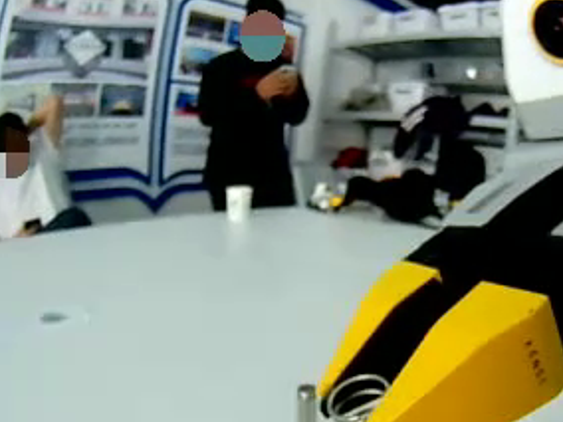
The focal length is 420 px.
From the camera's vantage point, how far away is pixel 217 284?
58.2 cm

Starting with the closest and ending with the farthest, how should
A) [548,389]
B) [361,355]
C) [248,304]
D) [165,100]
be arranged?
[548,389], [361,355], [248,304], [165,100]

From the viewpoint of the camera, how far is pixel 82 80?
1955 millimetres

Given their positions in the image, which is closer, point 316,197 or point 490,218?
point 490,218

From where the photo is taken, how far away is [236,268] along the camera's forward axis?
2.167ft

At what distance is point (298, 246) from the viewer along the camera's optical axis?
83.7 cm

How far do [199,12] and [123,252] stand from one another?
199.8cm

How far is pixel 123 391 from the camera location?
303 millimetres

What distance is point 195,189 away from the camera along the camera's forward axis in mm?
2559

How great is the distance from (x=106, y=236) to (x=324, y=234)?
1.650 ft

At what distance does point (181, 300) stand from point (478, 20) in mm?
2391

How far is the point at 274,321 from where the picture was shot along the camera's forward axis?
45.1cm

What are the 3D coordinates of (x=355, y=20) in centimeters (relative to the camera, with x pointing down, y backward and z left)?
(-155.1, -312.4, -50.0)

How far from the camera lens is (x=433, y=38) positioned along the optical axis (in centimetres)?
236.9

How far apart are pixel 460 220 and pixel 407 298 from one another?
0.126 ft

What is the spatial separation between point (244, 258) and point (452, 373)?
665 millimetres

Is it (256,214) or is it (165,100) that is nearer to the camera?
(256,214)

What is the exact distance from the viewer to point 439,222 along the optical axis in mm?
1127

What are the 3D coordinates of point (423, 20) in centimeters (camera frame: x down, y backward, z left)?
(-128.3, -245.3, -83.3)

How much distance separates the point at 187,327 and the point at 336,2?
121.40 inches

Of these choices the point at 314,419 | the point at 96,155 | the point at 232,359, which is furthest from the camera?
the point at 96,155

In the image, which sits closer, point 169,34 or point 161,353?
point 161,353

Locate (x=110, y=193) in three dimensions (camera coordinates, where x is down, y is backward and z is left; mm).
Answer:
(-127, -2194, 958)
